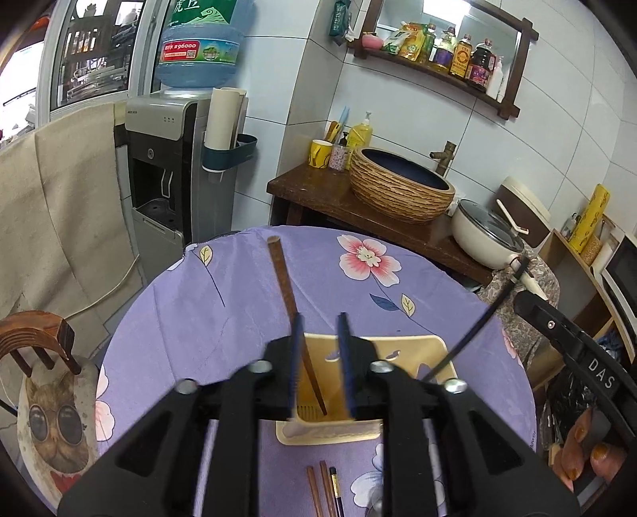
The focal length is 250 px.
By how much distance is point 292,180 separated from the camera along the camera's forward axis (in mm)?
796

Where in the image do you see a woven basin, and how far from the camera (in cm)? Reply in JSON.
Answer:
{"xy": [402, 190], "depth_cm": 64.9}

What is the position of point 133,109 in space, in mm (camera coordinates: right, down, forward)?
(-563, -449, 477)

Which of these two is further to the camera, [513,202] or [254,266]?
[513,202]

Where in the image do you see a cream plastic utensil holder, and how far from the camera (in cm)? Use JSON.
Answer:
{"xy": [402, 342], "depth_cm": 19.9}

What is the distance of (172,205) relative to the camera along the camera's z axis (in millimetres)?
663

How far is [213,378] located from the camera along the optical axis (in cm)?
26.0

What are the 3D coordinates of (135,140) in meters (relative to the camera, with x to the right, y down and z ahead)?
(-0.580, -0.369, 0.545)

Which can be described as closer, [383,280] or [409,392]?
[409,392]

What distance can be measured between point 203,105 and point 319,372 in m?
0.648

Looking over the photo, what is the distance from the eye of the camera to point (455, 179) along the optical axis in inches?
37.12

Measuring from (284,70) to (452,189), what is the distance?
67.3 centimetres

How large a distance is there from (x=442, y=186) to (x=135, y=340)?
972 mm

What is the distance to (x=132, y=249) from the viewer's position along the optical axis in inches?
32.08

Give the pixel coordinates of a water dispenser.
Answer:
[167, 167]

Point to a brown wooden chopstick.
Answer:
[283, 278]

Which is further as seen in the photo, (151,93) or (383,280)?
(151,93)

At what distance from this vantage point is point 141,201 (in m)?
0.722

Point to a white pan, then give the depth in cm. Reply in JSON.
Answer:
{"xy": [485, 239], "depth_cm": 59.5}

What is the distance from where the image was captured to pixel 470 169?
2.918 feet

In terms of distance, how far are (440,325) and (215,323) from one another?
40.1cm

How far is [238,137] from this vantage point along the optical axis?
26.98 inches

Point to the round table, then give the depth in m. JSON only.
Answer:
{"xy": [180, 318], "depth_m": 0.310}
